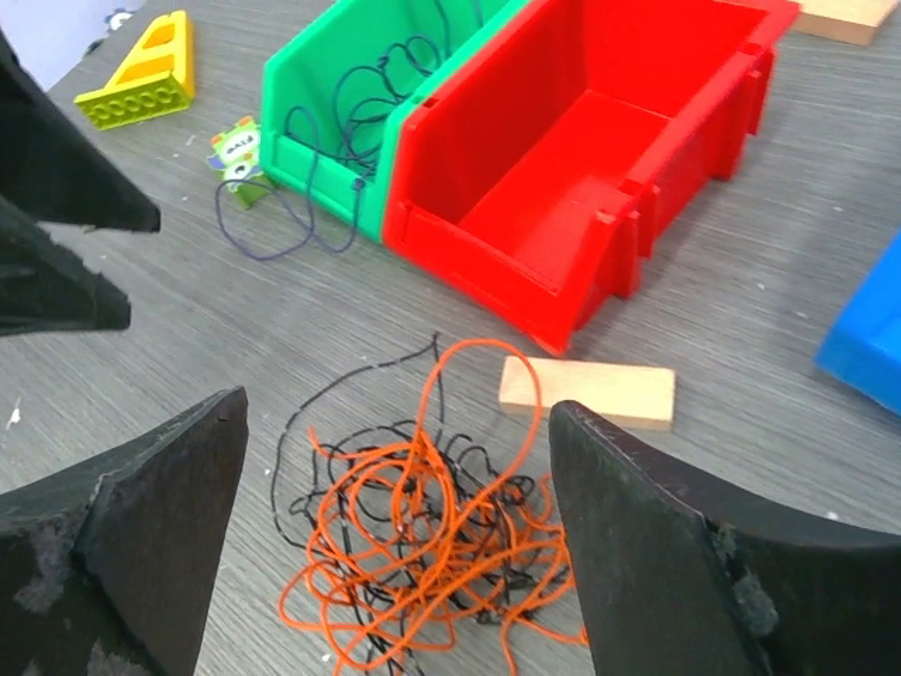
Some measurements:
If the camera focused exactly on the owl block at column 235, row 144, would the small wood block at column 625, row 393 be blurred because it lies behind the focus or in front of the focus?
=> in front of the focus
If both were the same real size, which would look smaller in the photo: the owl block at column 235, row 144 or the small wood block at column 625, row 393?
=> the owl block
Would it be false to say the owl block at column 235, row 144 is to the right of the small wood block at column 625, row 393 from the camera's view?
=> yes
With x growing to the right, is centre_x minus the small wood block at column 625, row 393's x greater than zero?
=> no
